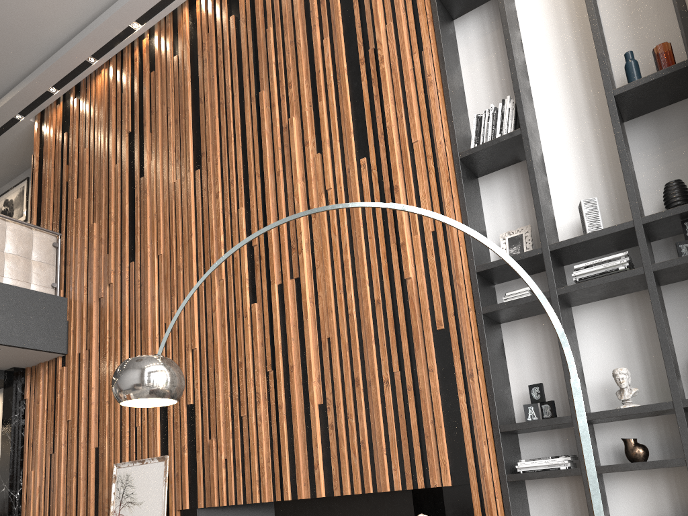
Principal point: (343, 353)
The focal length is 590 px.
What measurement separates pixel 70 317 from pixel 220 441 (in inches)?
102

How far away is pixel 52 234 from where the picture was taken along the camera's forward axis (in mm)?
6305

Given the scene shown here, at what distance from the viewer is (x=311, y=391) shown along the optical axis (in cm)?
413

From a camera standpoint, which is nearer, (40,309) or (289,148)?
(289,148)

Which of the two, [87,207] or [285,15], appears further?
[87,207]

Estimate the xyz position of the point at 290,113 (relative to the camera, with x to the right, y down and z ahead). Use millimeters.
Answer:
(-426, -1911, 4685)

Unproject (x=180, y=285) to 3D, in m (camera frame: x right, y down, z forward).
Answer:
(-1.43, -0.59, 5.13)

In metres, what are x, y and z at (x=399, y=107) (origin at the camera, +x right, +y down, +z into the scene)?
(0.38, -1.71, 4.08)

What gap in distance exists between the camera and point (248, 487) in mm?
4376

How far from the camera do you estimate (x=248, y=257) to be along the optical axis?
4.74 metres

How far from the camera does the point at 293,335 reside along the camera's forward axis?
4.34 m

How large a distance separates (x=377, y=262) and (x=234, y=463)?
1.87m

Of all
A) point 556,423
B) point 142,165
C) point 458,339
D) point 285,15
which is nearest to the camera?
point 556,423

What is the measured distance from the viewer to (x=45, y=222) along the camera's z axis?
6.61 meters

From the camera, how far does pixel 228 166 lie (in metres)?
5.04

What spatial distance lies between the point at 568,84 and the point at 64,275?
203 inches

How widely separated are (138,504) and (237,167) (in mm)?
2958

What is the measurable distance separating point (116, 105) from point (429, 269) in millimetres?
4331

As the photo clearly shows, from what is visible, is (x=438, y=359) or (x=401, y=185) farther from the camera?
(x=401, y=185)

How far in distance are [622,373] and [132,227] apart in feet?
14.9

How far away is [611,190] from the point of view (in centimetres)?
369

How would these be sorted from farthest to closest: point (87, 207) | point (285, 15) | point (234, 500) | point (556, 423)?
point (87, 207) → point (285, 15) → point (234, 500) → point (556, 423)

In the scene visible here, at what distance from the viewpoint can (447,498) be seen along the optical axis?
11.5 ft
